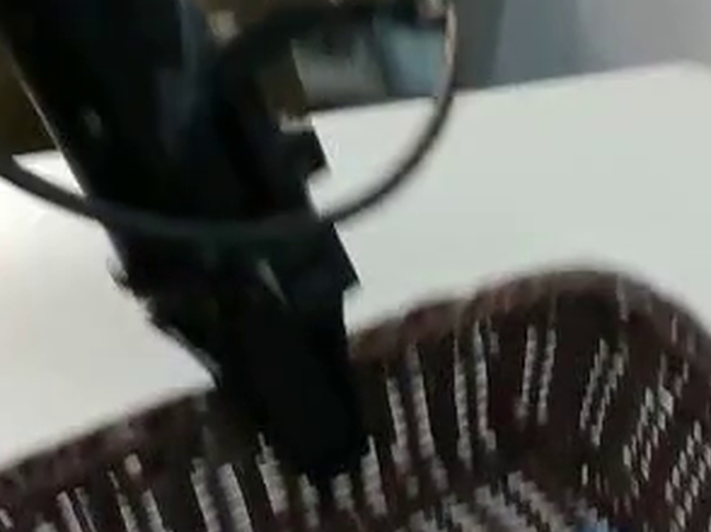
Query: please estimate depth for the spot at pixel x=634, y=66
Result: Approximately 114.0 cm.
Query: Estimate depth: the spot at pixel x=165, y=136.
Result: Approximately 40.0 cm.
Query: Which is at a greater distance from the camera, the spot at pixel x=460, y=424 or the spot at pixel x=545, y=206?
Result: The spot at pixel x=545, y=206.
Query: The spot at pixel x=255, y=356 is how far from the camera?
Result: Approximately 43.2 cm.
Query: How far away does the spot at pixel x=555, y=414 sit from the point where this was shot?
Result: Approximately 51.8 cm.
